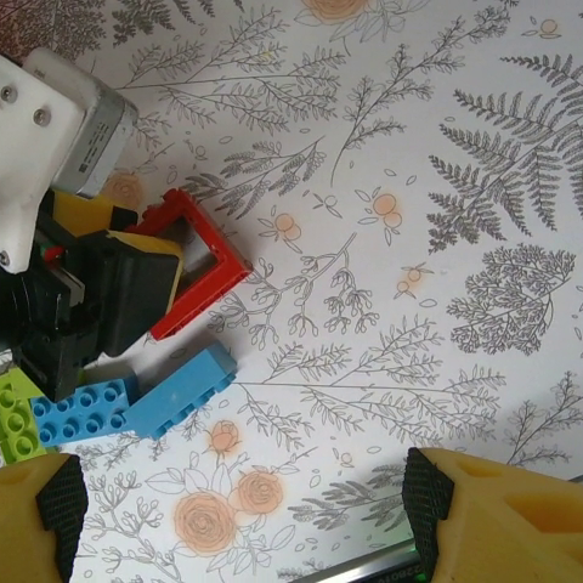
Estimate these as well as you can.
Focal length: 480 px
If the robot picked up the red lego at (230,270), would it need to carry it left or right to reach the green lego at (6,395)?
left

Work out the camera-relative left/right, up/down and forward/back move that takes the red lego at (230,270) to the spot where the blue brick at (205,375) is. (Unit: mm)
13 to the left, 57 down and 4 forward

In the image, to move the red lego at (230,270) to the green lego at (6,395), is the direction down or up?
down

